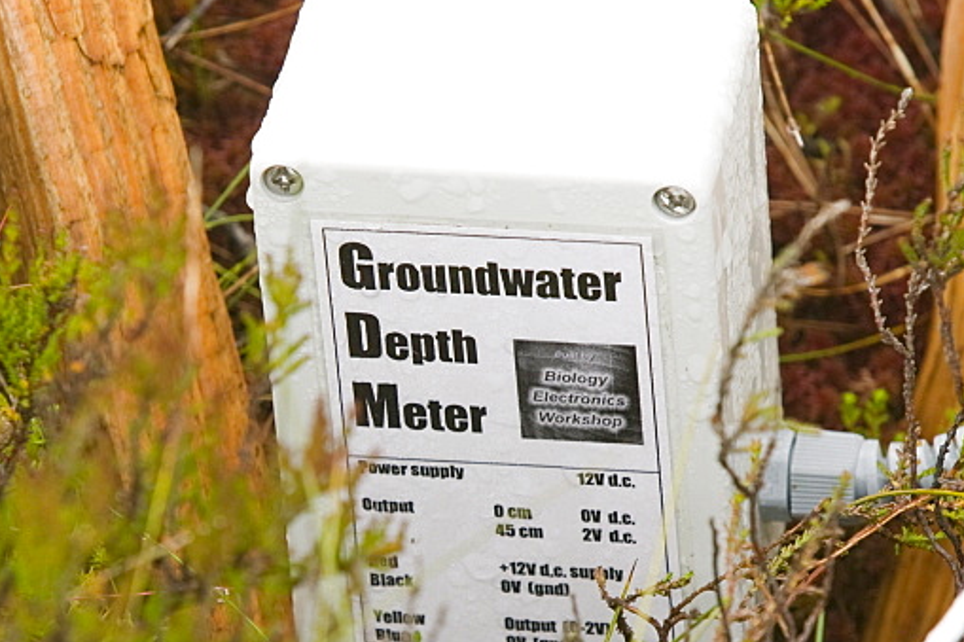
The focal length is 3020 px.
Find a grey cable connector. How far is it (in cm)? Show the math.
Location: (839, 470)
Edge pixels: (760, 483), (963, 449)
Size in the image = √((963 - 760)² + (483 - 449)²) = 206 px
Actual size ≈ 4.2 cm
Distance = focal length × actual size / size in the image = 3020 × 4.2 / 206 = 61.6 cm
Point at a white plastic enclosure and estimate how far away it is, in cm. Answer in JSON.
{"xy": [512, 303], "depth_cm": 58.7}
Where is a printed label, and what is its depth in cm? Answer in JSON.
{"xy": [495, 432], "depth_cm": 60.0}
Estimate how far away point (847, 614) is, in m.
0.740
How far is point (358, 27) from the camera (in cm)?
60.0
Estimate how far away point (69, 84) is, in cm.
63.6
